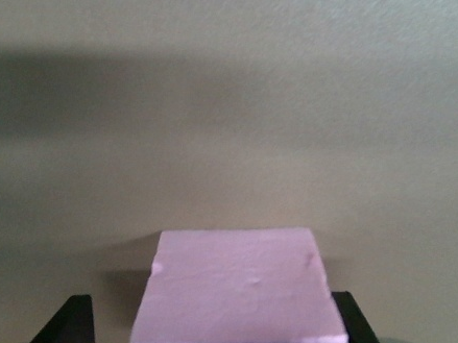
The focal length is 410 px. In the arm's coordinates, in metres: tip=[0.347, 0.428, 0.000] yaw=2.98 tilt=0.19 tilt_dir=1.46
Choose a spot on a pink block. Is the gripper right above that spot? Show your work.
Pink block: pixel (237, 292)
Going straight down, the gripper lands at: (213, 291)
Gap right in the image ~ 0.010 m
Gap up in the image ~ 0.027 m
Image right, in the arm's axes = (cos(yaw), sin(yaw)) = (cos(2.98), sin(2.98)) = (-0.987, 0.161)
Image up, in the arm's axes = (-sin(yaw), cos(yaw)) = (-0.161, -0.987)
Move = gap right * image right + gap up * image up = 0.010 * (-0.987, 0.161) + 0.027 * (-0.161, -0.987) = (-0.014, -0.025) m
Target = tip + move = (0.347, 0.428) + (-0.014, -0.025) = (0.333, 0.403) m
Length of the move = sqrt((-0.014)**2 + (-0.025)**2) = 0.029 m
Lined up (within 0.02 m)? 0.029 >= 0.02, so no
